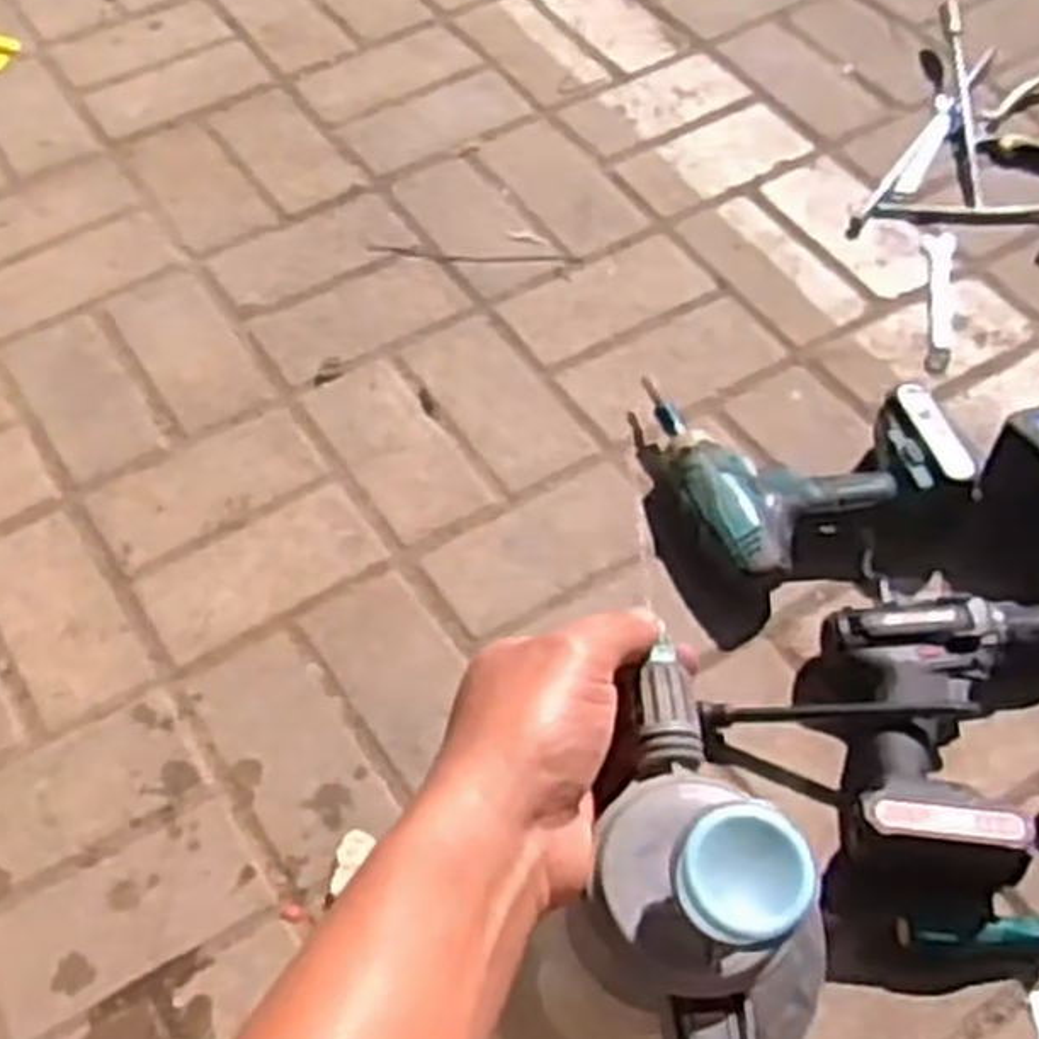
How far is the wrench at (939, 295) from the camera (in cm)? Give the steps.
Opposite edges: (939, 232), (939, 377)
Actual span parallel to the image plane ≈ 12.9 cm
Span in the image = 377 - 232 = 145 px
Focal length ≈ 1330 px
Distance = focal length × actual span / span in the image = 1330 × 12.9 / 145 = 118.3 cm
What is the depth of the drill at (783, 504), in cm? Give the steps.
Opposite edges: (663, 481), (975, 483)
Actual span parallel to the image plane ≈ 24.9 cm
Span in the image = √((975 - 663)² + (483 - 481)²) = 312 px
Distance = focal length × actual span / span in the image = 1330 × 24.9 / 312 = 106.1 cm
